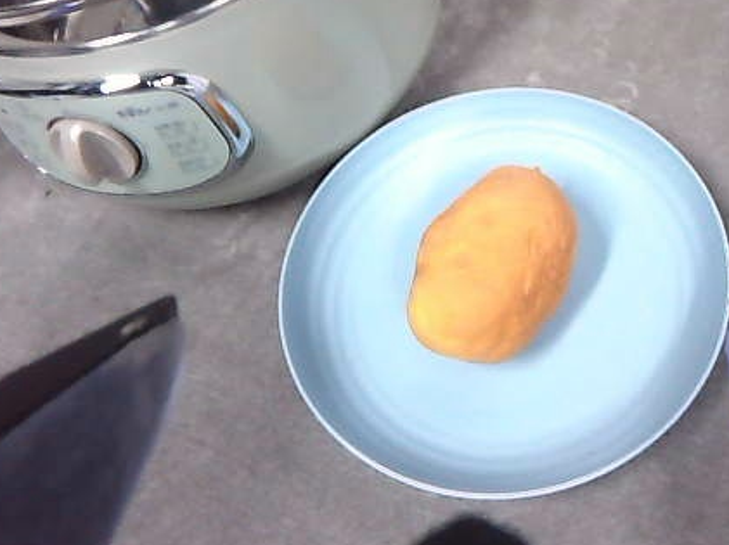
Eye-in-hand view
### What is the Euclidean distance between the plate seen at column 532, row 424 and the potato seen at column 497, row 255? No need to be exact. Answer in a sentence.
The real-world distance between the plate seen at column 532, row 424 and the potato seen at column 497, row 255 is approximately 75 mm.

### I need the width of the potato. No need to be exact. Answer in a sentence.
The potato is approximately 64 mm in width.

